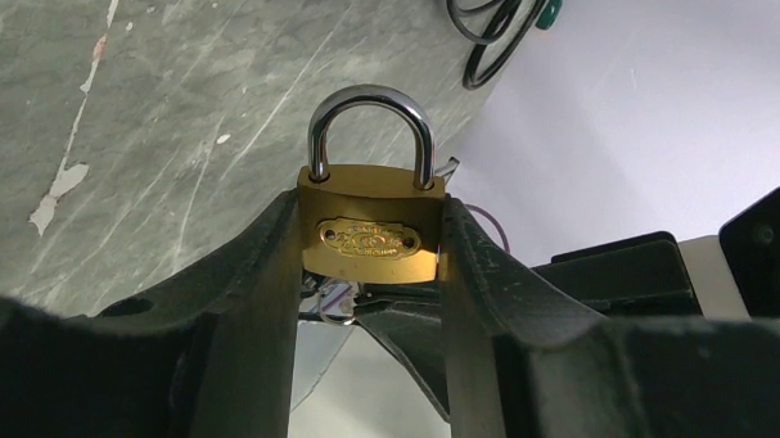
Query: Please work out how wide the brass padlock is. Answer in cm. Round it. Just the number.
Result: 4
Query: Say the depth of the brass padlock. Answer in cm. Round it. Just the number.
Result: 13
